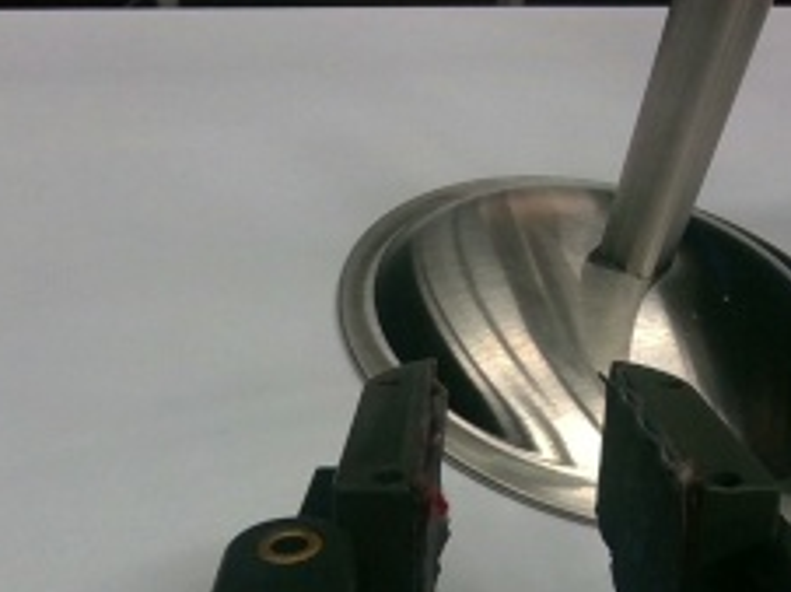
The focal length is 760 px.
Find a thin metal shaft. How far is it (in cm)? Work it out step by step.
Position in the image: (701, 99)
Edges: (640, 105), (718, 135)
Apparent span = sqrt((718 - 640)^2 + (135 - 105)^2) = 84 px
Physical span: about 1.8 cm
Depth = focal length * physical span / apparent span = 760 * 1.8 / 84 = 16.3 cm
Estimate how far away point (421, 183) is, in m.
0.25
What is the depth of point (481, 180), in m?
0.24
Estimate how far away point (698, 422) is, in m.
0.09
